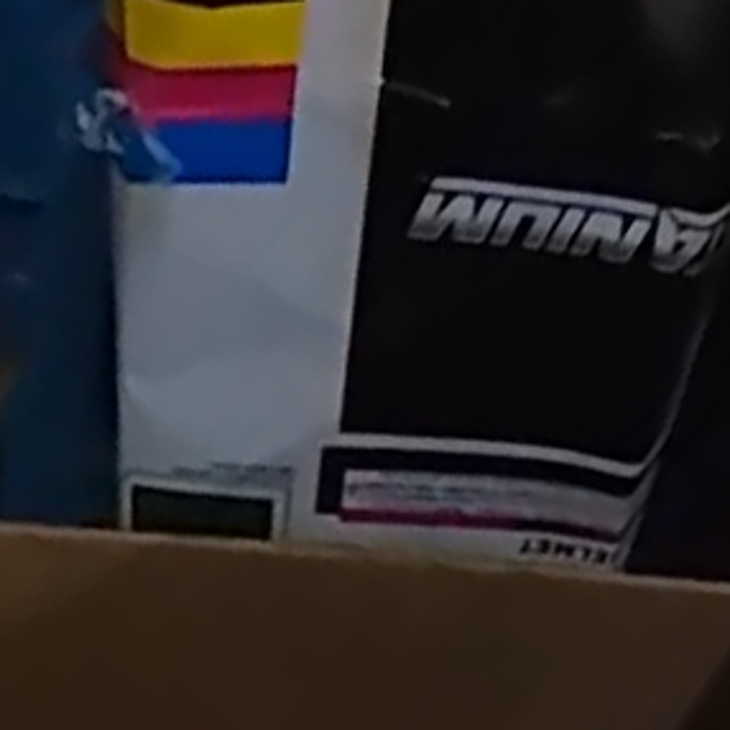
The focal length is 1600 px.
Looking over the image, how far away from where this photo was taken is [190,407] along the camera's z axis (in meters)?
0.786

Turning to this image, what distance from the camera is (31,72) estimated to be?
5.913 feet

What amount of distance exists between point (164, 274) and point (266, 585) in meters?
0.166

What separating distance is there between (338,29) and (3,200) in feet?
4.031

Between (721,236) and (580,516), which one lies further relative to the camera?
(580,516)

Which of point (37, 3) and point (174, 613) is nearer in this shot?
point (174, 613)

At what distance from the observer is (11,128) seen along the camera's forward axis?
6.006 feet

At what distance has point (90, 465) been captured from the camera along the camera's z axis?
5.894 feet

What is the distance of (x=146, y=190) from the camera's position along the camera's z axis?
0.729 m

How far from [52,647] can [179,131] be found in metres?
0.271

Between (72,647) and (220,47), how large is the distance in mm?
307

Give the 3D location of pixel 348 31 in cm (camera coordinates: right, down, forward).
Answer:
(-0.8, -14.2, 70.1)

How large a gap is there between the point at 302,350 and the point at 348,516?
0.100 metres

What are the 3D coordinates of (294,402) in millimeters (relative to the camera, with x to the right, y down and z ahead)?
(-35, 18, 790)

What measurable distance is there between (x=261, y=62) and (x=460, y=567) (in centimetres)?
27.3

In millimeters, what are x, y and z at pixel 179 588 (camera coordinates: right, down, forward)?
(-92, 112, 791)

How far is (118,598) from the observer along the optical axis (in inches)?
31.11

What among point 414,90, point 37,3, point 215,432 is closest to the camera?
point 414,90

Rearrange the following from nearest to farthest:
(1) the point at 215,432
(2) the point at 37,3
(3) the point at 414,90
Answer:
(3) the point at 414,90, (1) the point at 215,432, (2) the point at 37,3

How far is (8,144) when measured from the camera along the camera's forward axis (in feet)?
6.045

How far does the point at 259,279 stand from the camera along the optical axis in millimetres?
761

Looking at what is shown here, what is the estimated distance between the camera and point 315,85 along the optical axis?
71.5 cm
